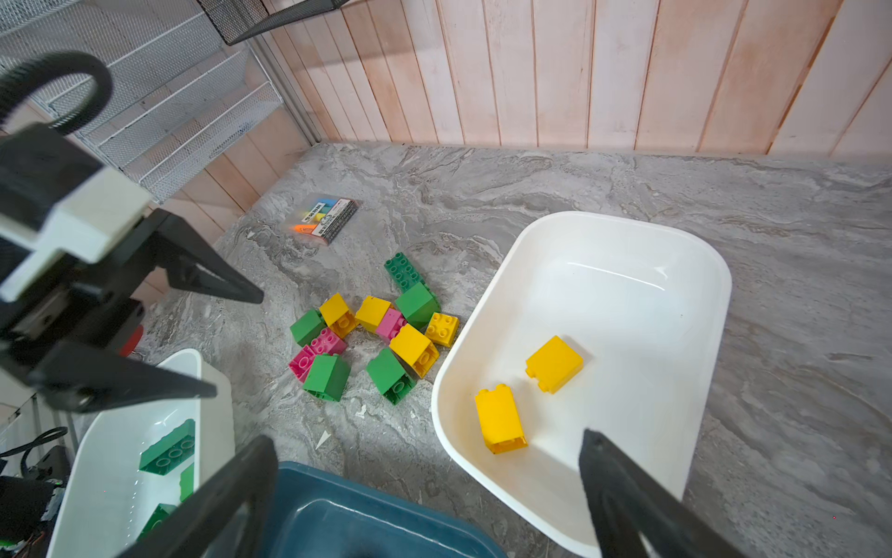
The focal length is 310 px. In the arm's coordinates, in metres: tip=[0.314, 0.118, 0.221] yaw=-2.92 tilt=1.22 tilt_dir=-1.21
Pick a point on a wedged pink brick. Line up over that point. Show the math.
Wedged pink brick: pixel (391, 324)
Going straight down, the gripper lands at: (511, 521)
Offset right in the picture ≈ -0.100 m
Offset up in the picture ≈ 0.170 m
Picture right, in the arm's axes = (cos(yaw), sin(yaw)) = (cos(-2.92), sin(-2.92)) = (-0.976, -0.220)
Picture up, in the arm's axes = (-sin(yaw), cos(yaw)) = (0.220, -0.976)
Move = offset right * picture right + offset up * picture up = -0.100 * (-0.976, -0.220) + 0.170 * (0.220, -0.976) = (0.135, -0.144) m
Target = tip + move = (0.314, 0.118) + (0.135, -0.144) = (0.449, -0.026) m
Distance to move = sqrt(0.135^2 + (-0.144)^2) = 0.197 m
Lined up before moving (within 0.02 m)? 0.197 >= 0.02, so no
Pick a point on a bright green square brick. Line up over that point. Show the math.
Bright green square brick: pixel (330, 370)
Going straight down, the gripper lands at: (511, 521)
Offset right in the picture ≈ -0.172 m
Offset up in the picture ≈ 0.129 m
Picture right, in the arm's axes = (cos(yaw), sin(yaw)) = (cos(-2.92), sin(-2.92)) = (-0.976, -0.220)
Picture up, in the arm's axes = (-sin(yaw), cos(yaw)) = (0.220, -0.976)
Move = offset right * picture right + offset up * picture up = -0.172 * (-0.976, -0.220) + 0.129 * (0.220, -0.976) = (0.196, -0.088) m
Target = tip + move = (0.314, 0.118) + (0.196, -0.088) = (0.510, 0.030) m
Distance to move = sqrt(0.196^2 + (-0.088)^2) = 0.215 m
Lined up before moving (within 0.02 m)? 0.215 >= 0.02, so no
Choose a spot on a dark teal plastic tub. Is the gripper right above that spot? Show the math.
Dark teal plastic tub: pixel (332, 518)
Going straight down, the gripper lands at: (511, 521)
Offset right in the picture ≈ -0.160 m
Offset up in the picture ≈ 0.007 m
Picture right, in the arm's axes = (cos(yaw), sin(yaw)) = (cos(-2.92), sin(-2.92)) = (-0.976, -0.220)
Picture up, in the arm's axes = (-sin(yaw), cos(yaw)) = (0.220, -0.976)
Move = offset right * picture right + offset up * picture up = -0.160 * (-0.976, -0.220) + 0.007 * (0.220, -0.976) = (0.158, 0.028) m
Target = tip + move = (0.314, 0.118) + (0.158, 0.028) = (0.472, 0.146) m
Distance to move = sqrt(0.158^2 + 0.028^2) = 0.160 m
Lined up (within 0.02 m)? 0.160 >= 0.02, so no
